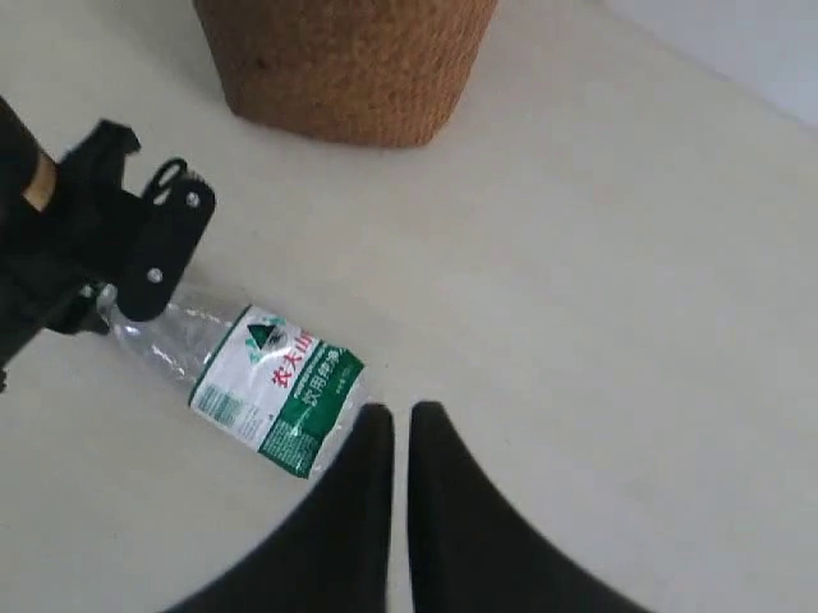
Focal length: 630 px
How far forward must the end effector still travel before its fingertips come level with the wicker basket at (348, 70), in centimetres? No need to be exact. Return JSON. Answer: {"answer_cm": 30}
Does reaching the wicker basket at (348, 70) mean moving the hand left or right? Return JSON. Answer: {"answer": "left"}
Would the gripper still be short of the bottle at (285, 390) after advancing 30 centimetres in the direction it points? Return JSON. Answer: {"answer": false}
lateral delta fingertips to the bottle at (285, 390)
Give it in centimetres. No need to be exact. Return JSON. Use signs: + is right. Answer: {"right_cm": -7}
